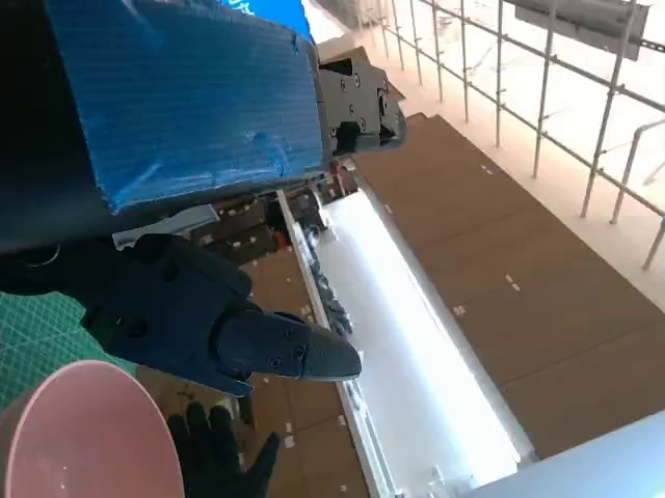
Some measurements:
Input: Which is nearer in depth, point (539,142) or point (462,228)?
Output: point (462,228)
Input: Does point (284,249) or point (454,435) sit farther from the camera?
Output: point (284,249)
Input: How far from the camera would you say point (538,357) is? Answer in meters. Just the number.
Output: 1.96
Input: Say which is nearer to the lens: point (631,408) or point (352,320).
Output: point (631,408)
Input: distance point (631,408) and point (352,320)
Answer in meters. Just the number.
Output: 1.62
